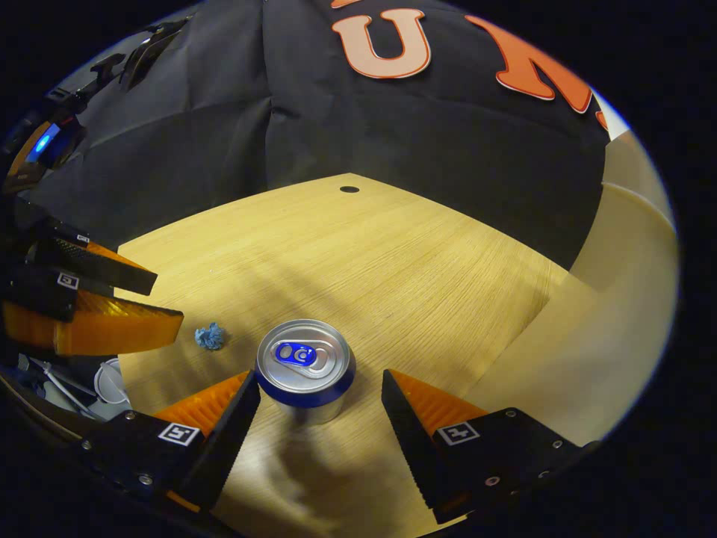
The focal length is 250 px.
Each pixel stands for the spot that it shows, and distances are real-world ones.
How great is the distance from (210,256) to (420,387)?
15.98 inches

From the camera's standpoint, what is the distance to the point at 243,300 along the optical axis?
29.8 centimetres

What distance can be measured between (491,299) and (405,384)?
0.274m

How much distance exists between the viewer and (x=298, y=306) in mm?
299

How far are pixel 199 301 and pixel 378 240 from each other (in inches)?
12.69

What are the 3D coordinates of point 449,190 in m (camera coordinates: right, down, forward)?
(0.236, -0.221, 0.542)

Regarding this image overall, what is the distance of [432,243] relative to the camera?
1.461 ft

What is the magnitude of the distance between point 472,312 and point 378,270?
0.161 m

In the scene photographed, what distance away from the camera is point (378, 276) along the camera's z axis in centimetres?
36.4

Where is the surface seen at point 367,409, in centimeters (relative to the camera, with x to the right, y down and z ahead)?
(1.4, 15.2, 19.4)

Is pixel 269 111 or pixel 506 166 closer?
pixel 506 166

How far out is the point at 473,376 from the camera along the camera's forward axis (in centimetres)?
22.4

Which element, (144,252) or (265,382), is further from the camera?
(144,252)

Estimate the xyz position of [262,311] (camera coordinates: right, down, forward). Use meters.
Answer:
(-0.122, 0.062, 0.285)

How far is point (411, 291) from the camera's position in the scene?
1.127 feet

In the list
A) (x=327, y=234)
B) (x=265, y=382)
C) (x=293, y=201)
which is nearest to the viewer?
(x=265, y=382)

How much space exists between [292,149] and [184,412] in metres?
0.740

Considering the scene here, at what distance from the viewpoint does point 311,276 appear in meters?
0.352

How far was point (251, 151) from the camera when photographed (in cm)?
57.8

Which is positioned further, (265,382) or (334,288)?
(334,288)

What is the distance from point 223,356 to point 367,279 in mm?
232

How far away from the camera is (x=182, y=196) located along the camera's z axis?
55.9 cm

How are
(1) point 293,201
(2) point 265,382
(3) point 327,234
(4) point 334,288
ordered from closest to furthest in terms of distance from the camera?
(2) point 265,382
(4) point 334,288
(3) point 327,234
(1) point 293,201
